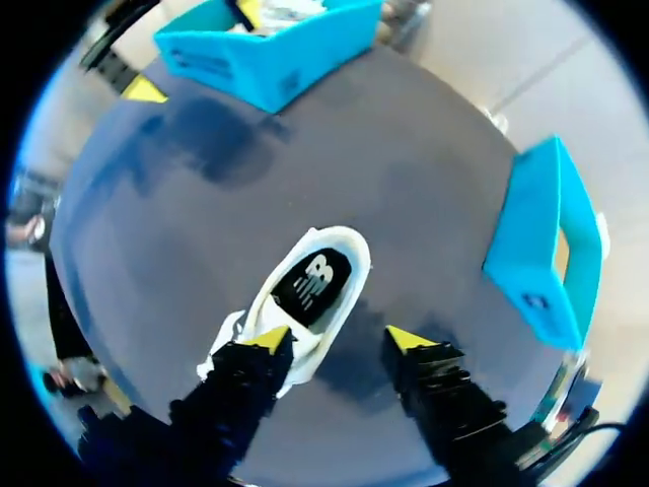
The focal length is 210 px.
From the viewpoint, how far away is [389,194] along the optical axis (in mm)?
283

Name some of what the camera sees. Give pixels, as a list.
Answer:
- dark insole (314, 278)
- shoe (259, 315)

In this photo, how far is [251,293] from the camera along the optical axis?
0.251 metres

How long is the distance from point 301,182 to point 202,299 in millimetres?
209

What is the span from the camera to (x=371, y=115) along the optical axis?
289 mm

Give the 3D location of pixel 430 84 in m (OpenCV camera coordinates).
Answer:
(0.191, -0.343, 0.316)

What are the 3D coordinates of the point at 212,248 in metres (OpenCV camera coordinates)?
(-0.167, -0.002, 0.248)

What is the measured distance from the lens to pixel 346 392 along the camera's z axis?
0.257m

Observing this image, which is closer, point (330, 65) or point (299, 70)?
point (299, 70)

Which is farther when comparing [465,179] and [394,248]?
[465,179]

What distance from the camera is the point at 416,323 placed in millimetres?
276

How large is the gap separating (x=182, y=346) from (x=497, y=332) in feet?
1.750

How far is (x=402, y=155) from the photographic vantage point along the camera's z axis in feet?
0.952

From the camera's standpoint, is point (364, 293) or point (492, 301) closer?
point (364, 293)

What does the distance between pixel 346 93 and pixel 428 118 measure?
0.493 ft

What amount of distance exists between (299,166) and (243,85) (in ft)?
0.535

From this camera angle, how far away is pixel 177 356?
22.6cm

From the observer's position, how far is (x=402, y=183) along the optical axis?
0.287 meters
